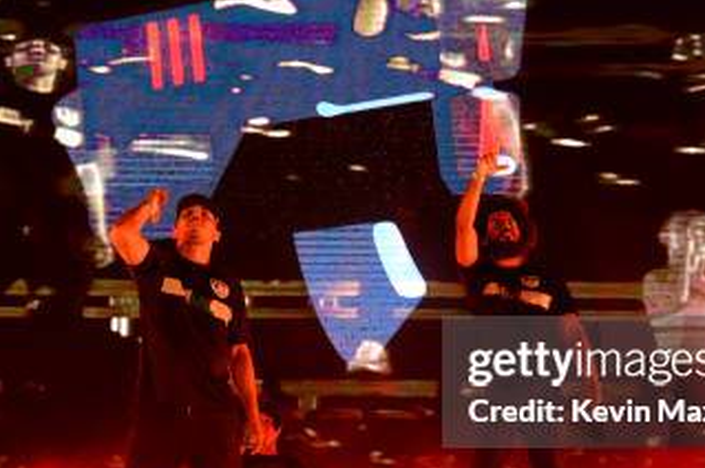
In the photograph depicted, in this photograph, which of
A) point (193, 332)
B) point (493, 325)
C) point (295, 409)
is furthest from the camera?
point (295, 409)

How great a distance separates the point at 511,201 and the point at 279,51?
3109 mm

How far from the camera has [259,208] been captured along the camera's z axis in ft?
28.6

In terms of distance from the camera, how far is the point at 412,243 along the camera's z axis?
8.64m

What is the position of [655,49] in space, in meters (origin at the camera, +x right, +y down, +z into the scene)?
(1.83, -1.12, 8.88)

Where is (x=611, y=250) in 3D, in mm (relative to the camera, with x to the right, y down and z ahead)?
(1538, 99, 8724)

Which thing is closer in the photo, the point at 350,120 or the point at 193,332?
the point at 193,332

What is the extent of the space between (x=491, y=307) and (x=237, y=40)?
350cm

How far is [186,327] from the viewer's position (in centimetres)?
506

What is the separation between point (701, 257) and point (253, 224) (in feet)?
8.79

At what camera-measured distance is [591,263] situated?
28.6 ft

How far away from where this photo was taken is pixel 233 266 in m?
8.64

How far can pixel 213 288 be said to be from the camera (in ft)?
17.0

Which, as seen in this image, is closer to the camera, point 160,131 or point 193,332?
point 193,332

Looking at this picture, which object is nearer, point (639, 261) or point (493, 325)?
point (493, 325)

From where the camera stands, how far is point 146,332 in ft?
16.6

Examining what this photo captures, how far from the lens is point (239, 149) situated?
8.76 meters

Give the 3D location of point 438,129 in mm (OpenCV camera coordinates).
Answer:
(519, -632, 8810)

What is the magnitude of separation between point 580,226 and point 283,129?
1863mm

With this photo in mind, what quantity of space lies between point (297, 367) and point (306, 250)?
0.69 meters

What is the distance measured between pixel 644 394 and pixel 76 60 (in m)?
3.93

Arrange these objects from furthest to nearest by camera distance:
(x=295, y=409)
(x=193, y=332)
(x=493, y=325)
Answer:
(x=295, y=409) > (x=493, y=325) > (x=193, y=332)

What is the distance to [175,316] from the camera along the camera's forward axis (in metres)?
5.07
